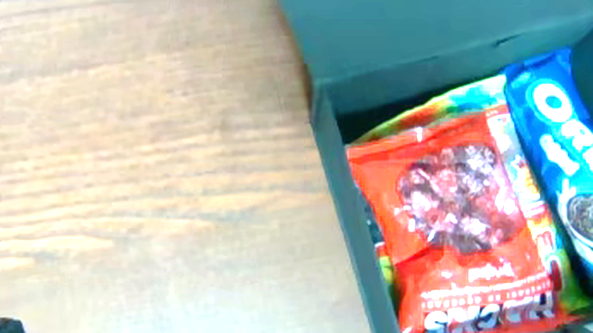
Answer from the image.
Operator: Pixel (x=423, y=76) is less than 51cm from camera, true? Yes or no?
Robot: yes
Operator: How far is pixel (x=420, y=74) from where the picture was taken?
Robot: approx. 37cm
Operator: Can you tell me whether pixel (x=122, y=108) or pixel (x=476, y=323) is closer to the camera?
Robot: pixel (x=476, y=323)
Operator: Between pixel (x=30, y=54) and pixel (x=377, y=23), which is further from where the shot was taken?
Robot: pixel (x=30, y=54)
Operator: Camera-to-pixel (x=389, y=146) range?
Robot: approx. 37cm
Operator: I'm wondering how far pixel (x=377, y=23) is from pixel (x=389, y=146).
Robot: approx. 8cm
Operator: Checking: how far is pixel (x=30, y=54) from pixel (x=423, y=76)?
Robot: approx. 31cm
